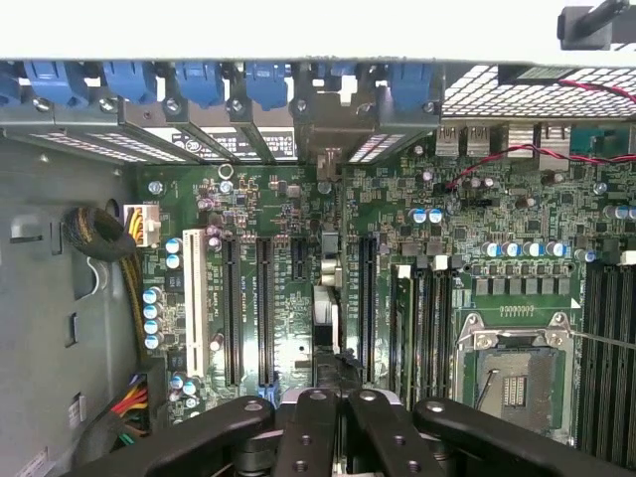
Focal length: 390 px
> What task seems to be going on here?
The gripper seems to be working inside an open computer, perhaps to fit or remove a part.
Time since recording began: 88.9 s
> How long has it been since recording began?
It has been 88.9 seconds since recording began.
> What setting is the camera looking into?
It is looking into an open metal computer case with a green circuit board inside.
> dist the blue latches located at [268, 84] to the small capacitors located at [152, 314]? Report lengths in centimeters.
16.6 cm
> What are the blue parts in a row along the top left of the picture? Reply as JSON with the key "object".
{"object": "blue plastic latches"}
